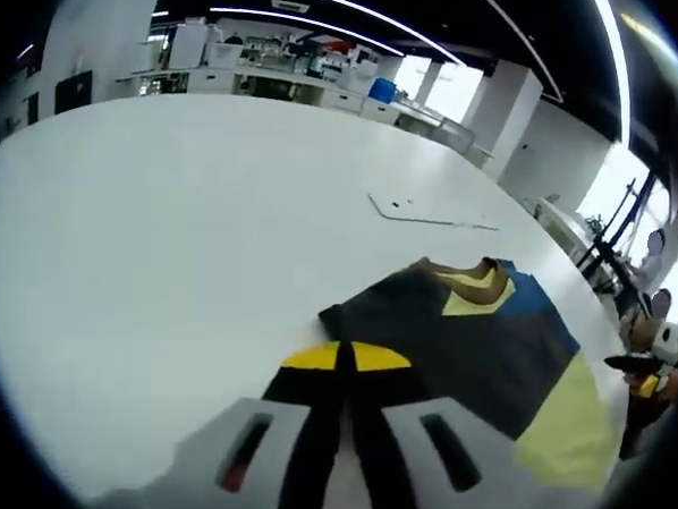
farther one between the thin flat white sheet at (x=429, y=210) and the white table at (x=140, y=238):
thin flat white sheet
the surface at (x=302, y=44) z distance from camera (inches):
157.3
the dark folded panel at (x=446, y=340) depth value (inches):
6.2
